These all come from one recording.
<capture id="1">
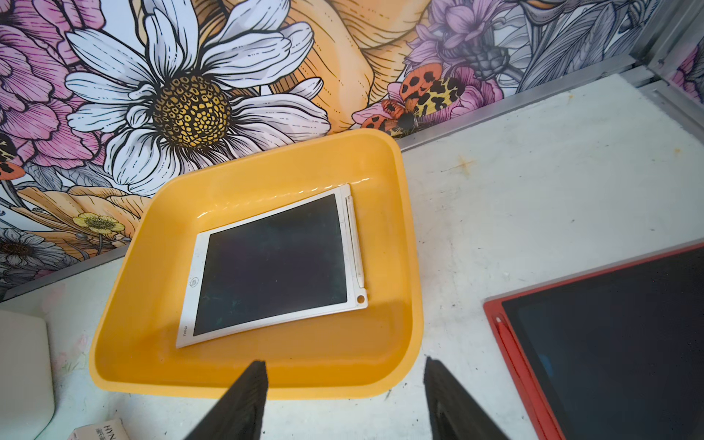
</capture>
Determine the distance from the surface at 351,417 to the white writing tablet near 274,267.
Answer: 6.9 inches
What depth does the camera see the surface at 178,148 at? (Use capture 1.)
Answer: 13.2 inches
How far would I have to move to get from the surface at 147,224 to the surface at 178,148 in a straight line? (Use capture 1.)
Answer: 4.1 inches
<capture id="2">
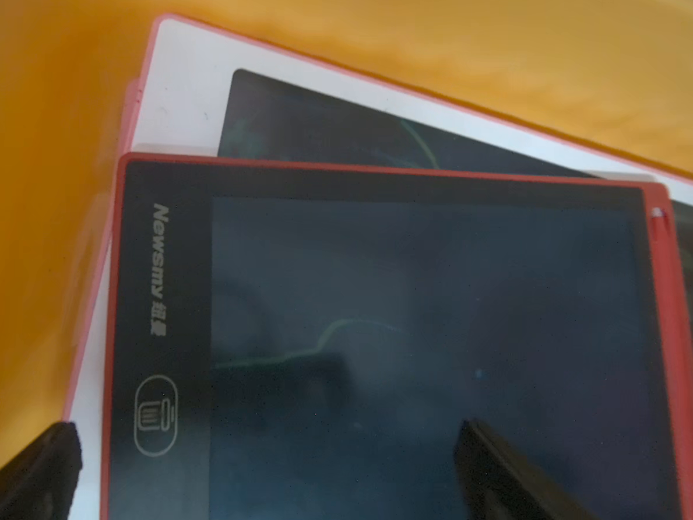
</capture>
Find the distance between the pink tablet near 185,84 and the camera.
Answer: 4.7 inches
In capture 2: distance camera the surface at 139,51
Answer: 4.6 inches
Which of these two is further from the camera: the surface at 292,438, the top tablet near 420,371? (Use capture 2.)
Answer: the top tablet near 420,371
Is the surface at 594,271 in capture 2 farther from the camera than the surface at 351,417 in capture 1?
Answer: no
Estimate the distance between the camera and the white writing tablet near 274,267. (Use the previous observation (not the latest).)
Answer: 12.5 inches
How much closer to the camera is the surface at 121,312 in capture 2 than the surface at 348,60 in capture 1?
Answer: 7.0 inches
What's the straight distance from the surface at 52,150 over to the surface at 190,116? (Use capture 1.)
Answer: 7.1 inches
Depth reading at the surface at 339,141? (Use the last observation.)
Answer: 5.6 inches
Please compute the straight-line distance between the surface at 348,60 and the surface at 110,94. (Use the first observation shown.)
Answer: 10.4 inches
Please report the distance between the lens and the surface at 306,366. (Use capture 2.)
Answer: 5.2 inches
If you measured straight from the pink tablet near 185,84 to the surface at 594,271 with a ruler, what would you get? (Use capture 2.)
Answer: 7.0 inches
